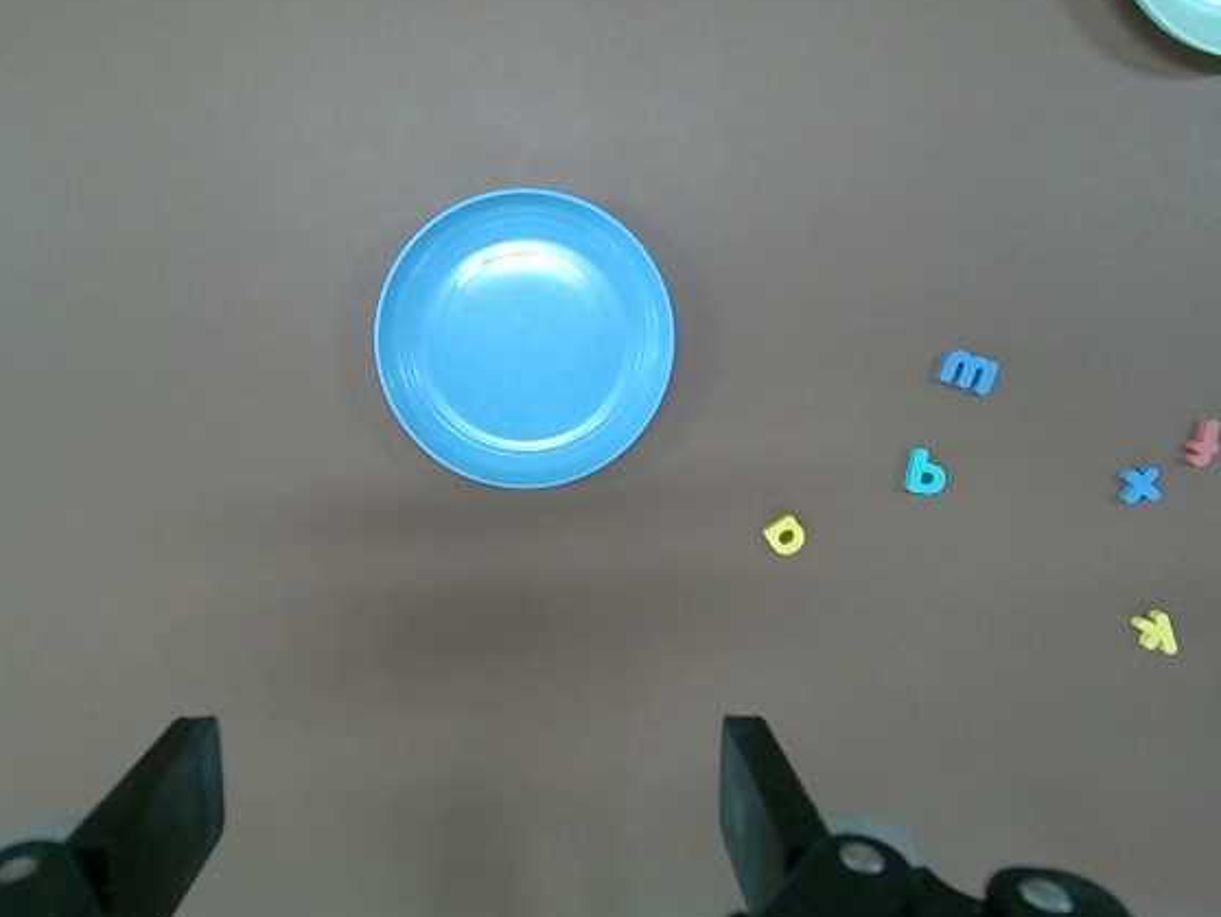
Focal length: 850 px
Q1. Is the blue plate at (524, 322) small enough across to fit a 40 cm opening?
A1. yes

